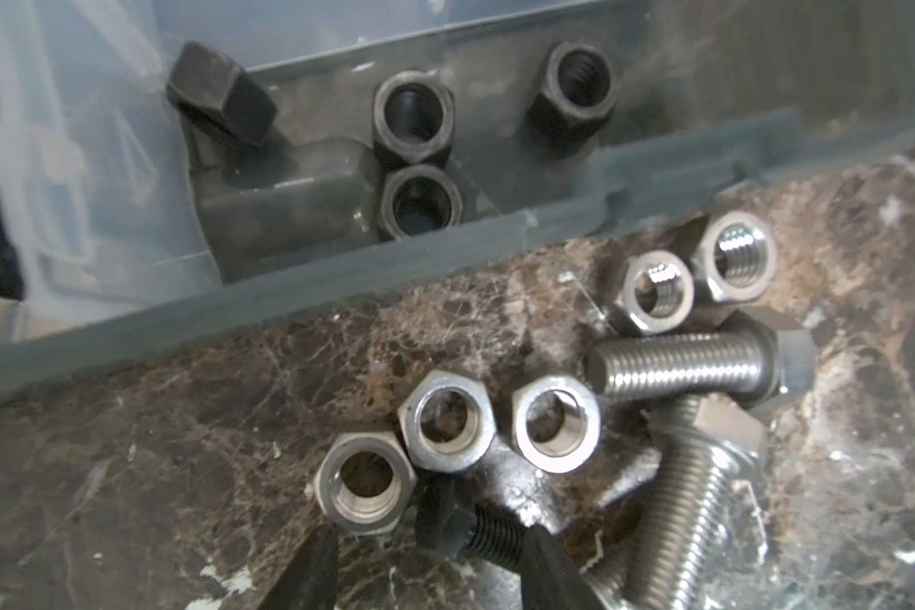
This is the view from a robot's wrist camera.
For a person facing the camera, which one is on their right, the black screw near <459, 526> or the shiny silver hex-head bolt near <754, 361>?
the black screw
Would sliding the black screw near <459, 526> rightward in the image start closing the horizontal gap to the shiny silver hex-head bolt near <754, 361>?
yes
